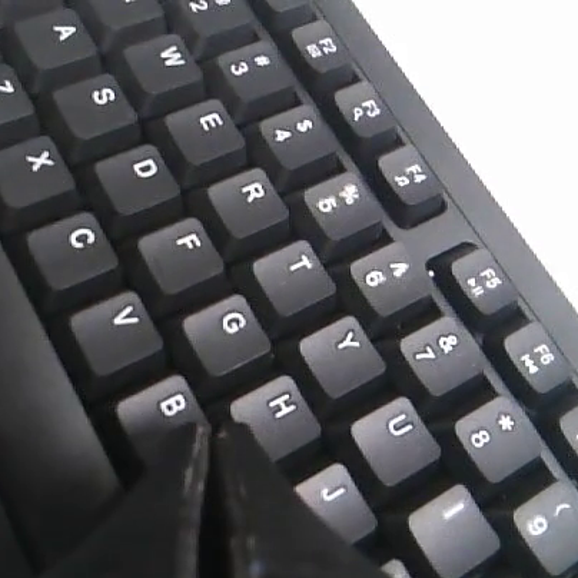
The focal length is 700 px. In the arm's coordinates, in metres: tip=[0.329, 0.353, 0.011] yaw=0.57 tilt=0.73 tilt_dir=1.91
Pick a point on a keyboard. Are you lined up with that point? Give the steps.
Keyboard: at (75, 229)
Going straight down, the gripper lands at: (201, 514)
Gap right in the picture ≈ -0.026 m
Gap up in the picture ≈ 0.054 m
Picture right, in the arm's axes = (cos(yaw), sin(yaw)) = (cos(0.57), sin(0.57)) = (0.842, 0.540)
Picture up, in the arm's axes = (-sin(yaw), cos(yaw)) = (-0.540, 0.842)
Move = gap right × picture right + gap up × picture up = -0.026 × (0.842, 0.540) + 0.054 × (-0.540, 0.842) = (-0.051, 0.031) m
Target = tip + move = (0.329, 0.353) + (-0.051, 0.031) = (0.278, 0.384) m
Length of the move = √((-0.051)² + 0.031²) = 0.060 m
Lined up (within 0.02 m)? 0.060 ≥ 0.02, so no
